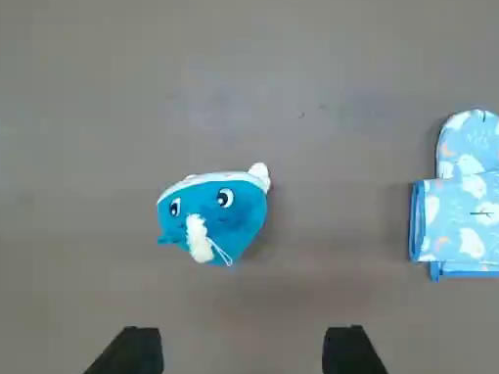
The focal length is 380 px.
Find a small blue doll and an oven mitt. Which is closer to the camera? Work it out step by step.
Small blue doll: pixel (214, 216), depth ≈ 43.2 cm
Oven mitt: pixel (487, 212), depth ≈ 57.2 cm
Comparison: 43.2 < 57.2
Closer: small blue doll
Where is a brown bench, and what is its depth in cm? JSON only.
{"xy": [278, 67], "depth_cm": 58.4}
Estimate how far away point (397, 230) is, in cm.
62.0
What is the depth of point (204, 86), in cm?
59.0
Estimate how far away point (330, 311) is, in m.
0.642
